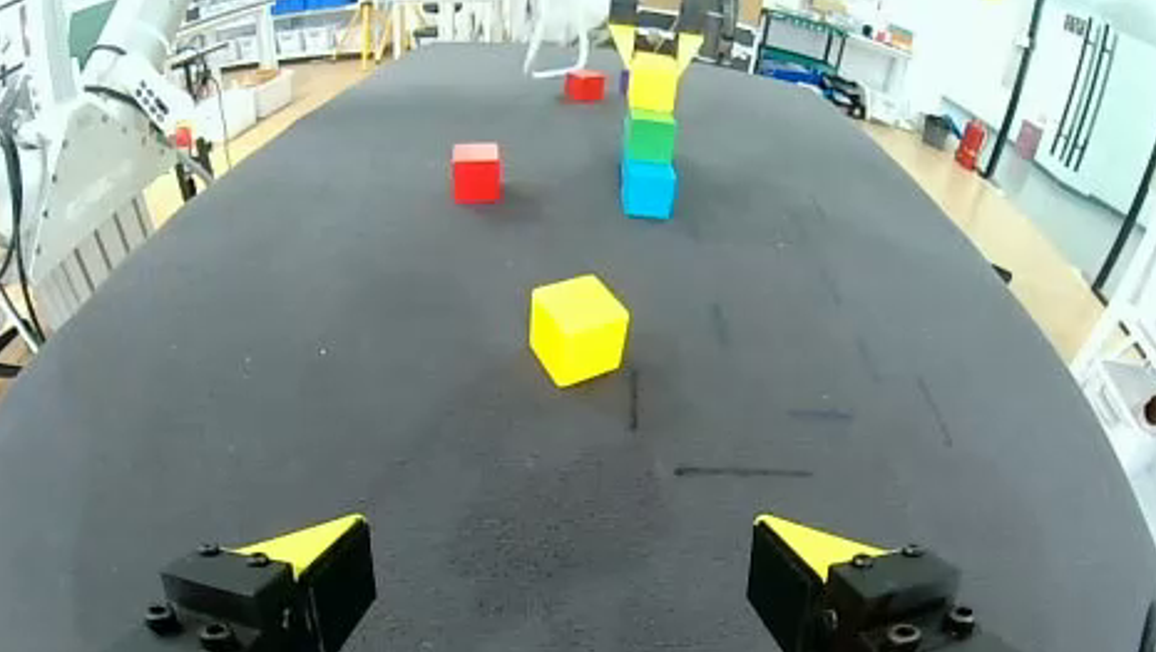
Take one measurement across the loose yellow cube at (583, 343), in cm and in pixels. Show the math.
Actual size: about 4.3 cm
Edges: (565, 278), (594, 379)
Size in pixels = sqrt((594 - 565)^2 + (379 - 278)^2) = 105 px
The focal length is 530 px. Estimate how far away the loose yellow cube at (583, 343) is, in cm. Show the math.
Distance = focal length * actual size / size in pixels = 530 * 4.3 / 105 = 21.7 cm
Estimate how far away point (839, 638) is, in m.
0.066
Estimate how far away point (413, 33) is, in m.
3.641
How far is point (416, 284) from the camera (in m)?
0.261
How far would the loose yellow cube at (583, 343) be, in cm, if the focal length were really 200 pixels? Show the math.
Distance = focal length * actual size / size in pixels = 200 * 4.3 / 105 = 8.2 cm
